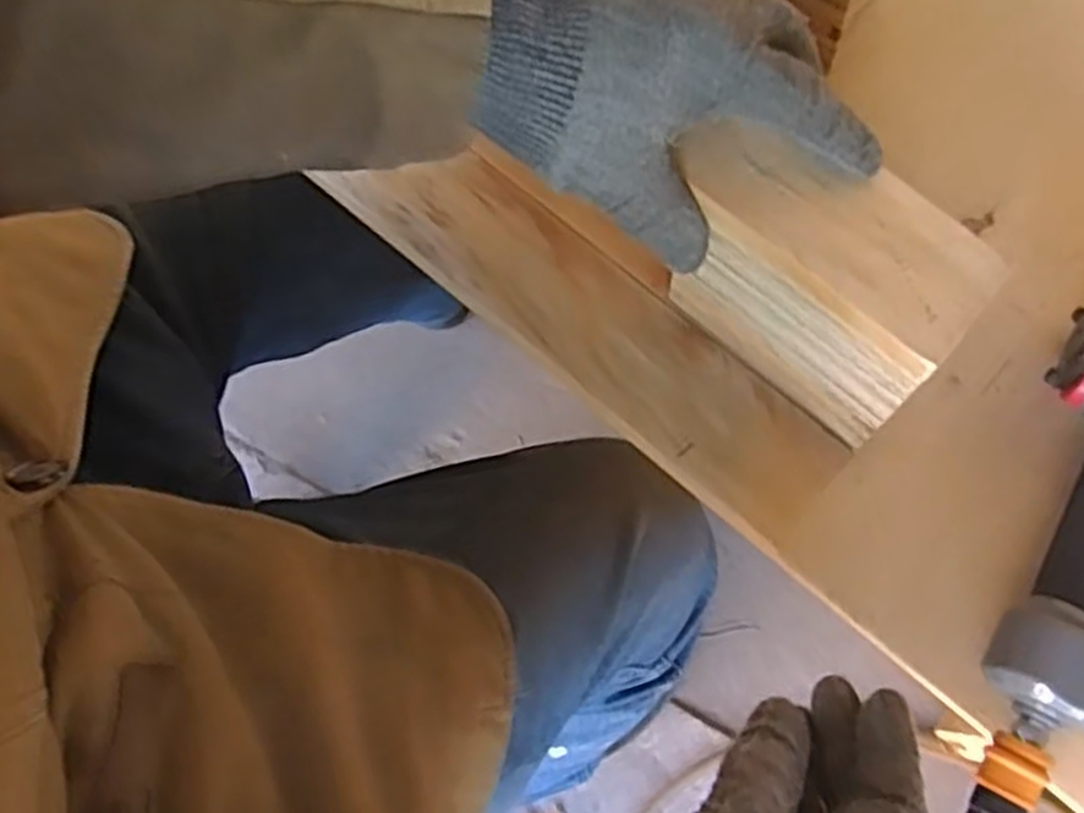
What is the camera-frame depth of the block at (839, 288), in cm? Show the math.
Opposite edges: (684, 139), (949, 354)
True size parallel to the image plane ≈ 14.7 cm
Size in the image = √((949 − 684)² + (354 − 139)²) = 341 px
Focal length ≈ 910 px
Depth = focal length × true size / size in the image = 910 × 14.7 / 341 = 39.2 cm
